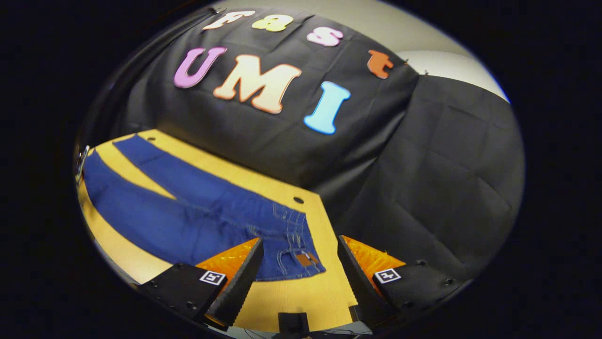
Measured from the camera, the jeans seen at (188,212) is 12 in away.
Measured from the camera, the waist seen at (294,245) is 15 in away.
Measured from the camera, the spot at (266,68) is 18 in away.
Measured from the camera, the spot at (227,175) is 23 in away.
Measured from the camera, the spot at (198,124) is 21 in away.
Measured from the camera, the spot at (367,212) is 30 in away.
